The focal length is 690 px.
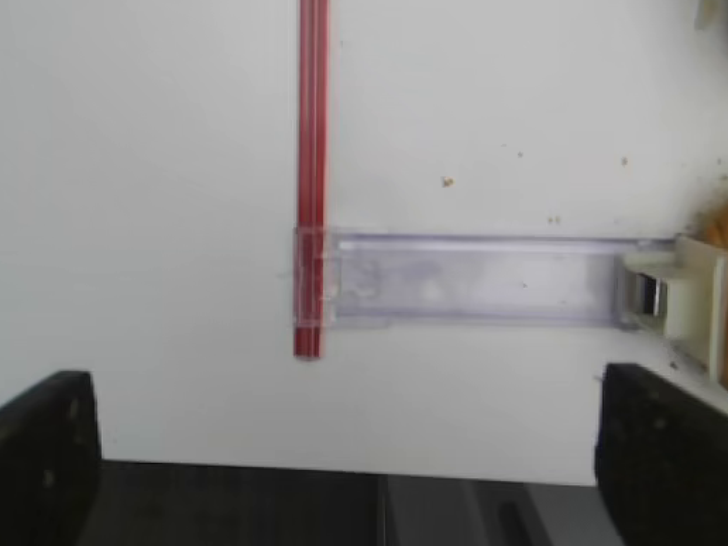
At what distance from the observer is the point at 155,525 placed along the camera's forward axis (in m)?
1.014

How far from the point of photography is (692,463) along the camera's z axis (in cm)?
9.3

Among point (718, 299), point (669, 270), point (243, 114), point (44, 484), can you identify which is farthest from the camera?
point (243, 114)

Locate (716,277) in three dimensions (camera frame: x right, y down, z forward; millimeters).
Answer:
(106, 1, 214)

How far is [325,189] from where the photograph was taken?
26.2 cm

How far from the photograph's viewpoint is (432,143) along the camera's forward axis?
0.258 meters

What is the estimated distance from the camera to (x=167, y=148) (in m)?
0.262

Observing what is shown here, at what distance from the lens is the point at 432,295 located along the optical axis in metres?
0.269

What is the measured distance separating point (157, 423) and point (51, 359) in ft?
0.164

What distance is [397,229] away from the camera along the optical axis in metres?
0.265

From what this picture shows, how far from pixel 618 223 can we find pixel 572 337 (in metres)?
0.047

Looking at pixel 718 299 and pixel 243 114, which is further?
pixel 243 114

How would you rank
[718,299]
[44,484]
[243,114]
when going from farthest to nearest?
[243,114], [718,299], [44,484]

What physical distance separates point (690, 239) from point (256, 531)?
2.798 ft

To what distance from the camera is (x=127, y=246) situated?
0.884ft

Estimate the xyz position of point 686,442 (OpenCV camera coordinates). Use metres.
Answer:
(0.043, 0.023, 0.095)

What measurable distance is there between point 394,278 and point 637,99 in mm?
110

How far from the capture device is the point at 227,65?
255mm

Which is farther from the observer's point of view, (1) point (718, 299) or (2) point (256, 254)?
(2) point (256, 254)

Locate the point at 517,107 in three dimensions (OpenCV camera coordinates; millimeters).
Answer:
(56, -61, 255)

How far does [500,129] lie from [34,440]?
20.2 cm

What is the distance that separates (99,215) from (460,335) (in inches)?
5.85

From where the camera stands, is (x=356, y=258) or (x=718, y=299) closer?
(x=718, y=299)
